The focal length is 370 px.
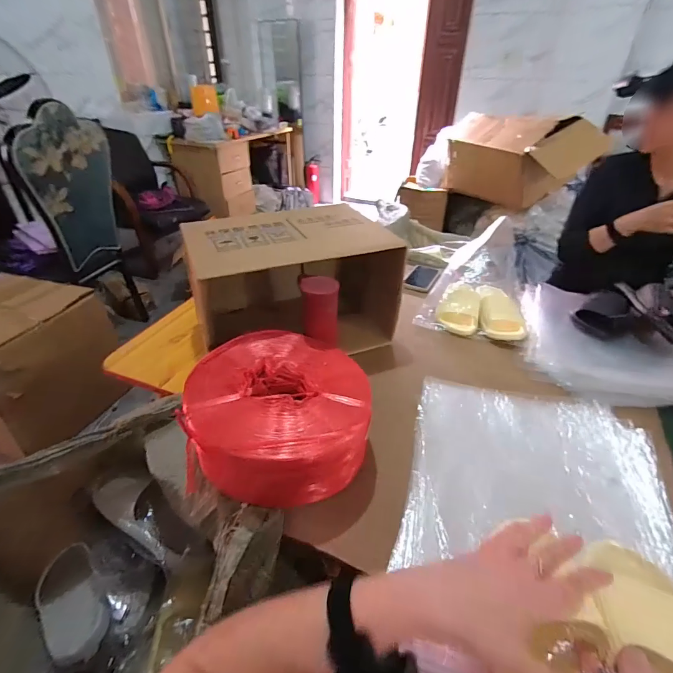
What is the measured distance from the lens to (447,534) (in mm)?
465

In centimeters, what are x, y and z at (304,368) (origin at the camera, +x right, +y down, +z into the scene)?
(-5.2, 5.2, 59.6)

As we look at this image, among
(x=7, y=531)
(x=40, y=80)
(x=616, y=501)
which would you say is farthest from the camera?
(x=40, y=80)

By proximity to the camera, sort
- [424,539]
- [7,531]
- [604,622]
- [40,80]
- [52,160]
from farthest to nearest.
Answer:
[40,80]
[52,160]
[7,531]
[424,539]
[604,622]

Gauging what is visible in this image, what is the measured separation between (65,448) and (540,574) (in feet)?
2.26

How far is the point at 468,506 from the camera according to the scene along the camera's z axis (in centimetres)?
50.1

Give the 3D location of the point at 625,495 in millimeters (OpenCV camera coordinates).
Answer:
(403, 222, 516)

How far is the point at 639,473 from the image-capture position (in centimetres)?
54.1

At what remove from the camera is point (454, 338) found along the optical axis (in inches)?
36.15

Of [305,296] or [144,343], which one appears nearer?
[305,296]

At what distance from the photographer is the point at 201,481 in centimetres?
58.7

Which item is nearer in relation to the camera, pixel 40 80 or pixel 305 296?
pixel 305 296

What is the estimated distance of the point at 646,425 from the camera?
2.297ft

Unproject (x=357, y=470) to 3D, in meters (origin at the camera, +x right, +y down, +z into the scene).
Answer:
(0.035, 0.218, 0.601)

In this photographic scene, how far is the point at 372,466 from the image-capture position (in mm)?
606

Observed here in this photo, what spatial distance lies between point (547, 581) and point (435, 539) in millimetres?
166

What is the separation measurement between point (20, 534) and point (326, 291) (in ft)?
2.64

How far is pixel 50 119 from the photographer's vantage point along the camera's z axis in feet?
4.51

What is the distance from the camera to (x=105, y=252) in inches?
70.35

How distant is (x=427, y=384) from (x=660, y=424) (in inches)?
18.12

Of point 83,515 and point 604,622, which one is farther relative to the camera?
point 83,515

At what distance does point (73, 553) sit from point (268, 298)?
67.1 centimetres

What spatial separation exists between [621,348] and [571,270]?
0.45m
